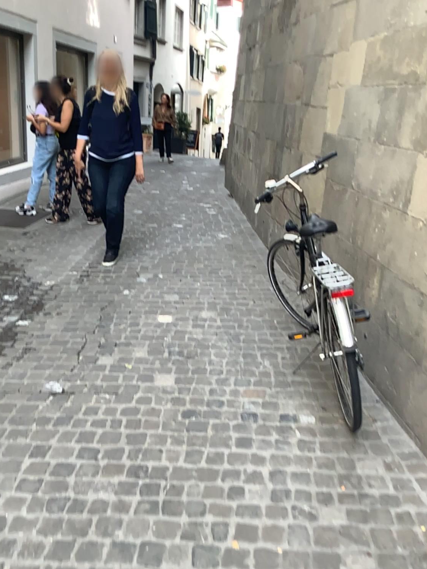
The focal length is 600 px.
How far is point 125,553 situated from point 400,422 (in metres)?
1.45

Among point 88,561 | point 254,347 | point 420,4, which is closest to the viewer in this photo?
point 88,561

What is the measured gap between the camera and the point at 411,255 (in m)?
2.83

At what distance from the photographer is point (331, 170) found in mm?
4048

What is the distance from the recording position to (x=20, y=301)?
4.33 metres

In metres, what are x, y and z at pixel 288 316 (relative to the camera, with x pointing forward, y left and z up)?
(4.11, -0.51, -0.22)

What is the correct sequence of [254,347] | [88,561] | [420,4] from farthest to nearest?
[254,347]
[420,4]
[88,561]

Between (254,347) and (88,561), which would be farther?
(254,347)

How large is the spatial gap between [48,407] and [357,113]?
244cm

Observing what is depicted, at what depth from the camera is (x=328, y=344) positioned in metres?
3.09

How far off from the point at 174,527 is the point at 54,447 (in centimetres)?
73

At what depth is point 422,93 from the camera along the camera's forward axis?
2799 millimetres

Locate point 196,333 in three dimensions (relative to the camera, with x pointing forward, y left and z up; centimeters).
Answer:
(384, 10, -31)

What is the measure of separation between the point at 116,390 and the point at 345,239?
5.44 feet

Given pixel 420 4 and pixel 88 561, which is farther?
pixel 420 4

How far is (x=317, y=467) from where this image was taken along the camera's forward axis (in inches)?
97.7

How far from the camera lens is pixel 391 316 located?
3.03 meters

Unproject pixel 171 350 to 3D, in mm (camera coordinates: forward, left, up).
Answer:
(3585, 249, -392)

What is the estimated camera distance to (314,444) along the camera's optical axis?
2.64m

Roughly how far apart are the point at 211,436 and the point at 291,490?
50cm

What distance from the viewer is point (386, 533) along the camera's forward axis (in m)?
2.11

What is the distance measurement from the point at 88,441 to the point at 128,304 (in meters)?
1.76
